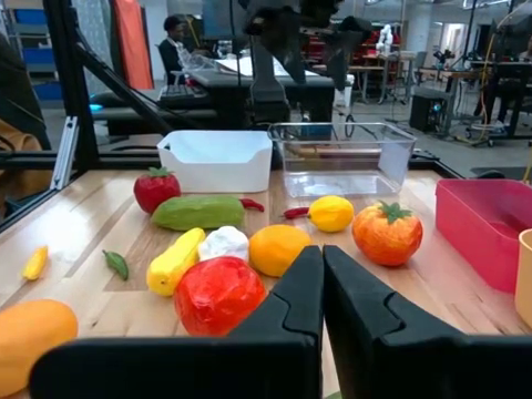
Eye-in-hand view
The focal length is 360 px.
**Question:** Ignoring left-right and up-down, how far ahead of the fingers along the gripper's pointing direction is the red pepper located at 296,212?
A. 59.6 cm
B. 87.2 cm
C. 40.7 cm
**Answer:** C. 40.7 cm

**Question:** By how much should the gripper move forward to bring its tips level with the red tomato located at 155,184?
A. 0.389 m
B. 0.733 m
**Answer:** A. 0.389 m

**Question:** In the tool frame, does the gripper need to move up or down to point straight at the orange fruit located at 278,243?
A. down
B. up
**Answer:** A. down

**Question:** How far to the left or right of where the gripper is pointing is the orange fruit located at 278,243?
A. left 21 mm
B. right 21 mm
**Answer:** A. left 21 mm

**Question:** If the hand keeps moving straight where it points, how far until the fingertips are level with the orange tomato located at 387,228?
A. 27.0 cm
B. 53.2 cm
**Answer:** A. 27.0 cm

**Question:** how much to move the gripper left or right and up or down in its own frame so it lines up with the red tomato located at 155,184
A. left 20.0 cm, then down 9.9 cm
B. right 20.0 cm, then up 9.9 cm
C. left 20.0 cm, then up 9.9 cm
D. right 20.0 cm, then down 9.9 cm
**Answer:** A. left 20.0 cm, then down 9.9 cm

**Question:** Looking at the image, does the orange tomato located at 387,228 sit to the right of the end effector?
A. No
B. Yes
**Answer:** B. Yes

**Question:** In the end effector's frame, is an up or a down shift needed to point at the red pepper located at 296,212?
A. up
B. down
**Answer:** B. down

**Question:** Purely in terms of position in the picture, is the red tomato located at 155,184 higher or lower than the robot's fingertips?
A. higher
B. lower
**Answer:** A. higher

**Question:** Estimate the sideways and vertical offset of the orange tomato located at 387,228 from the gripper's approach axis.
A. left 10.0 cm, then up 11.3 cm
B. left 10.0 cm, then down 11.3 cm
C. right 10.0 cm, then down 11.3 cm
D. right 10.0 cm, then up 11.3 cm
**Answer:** C. right 10.0 cm, then down 11.3 cm

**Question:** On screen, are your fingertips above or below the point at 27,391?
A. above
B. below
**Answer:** A. above

